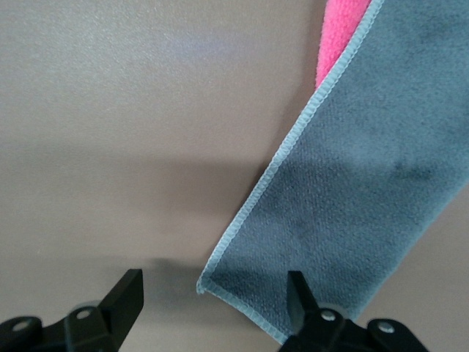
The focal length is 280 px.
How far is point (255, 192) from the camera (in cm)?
16.0
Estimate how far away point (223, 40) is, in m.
0.146
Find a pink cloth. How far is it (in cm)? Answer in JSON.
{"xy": [344, 14], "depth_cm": 14.1}
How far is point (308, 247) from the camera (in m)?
0.165
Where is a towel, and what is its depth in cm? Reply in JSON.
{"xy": [370, 163], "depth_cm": 15.5}
